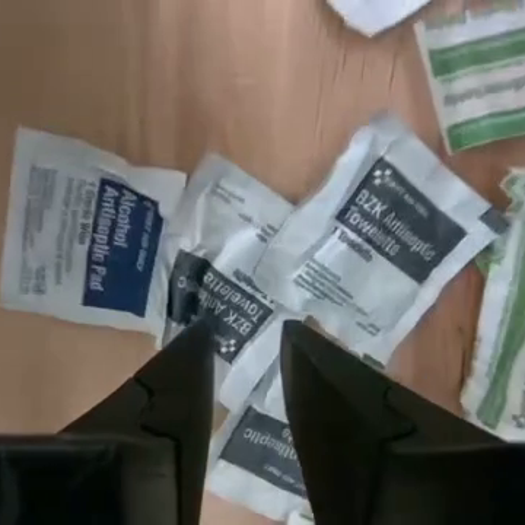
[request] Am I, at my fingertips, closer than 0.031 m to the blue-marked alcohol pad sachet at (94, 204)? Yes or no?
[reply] no
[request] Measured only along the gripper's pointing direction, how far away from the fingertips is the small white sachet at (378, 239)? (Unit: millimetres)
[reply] about 30 mm
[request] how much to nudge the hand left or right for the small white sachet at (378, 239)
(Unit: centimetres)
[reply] right by 3.6 cm
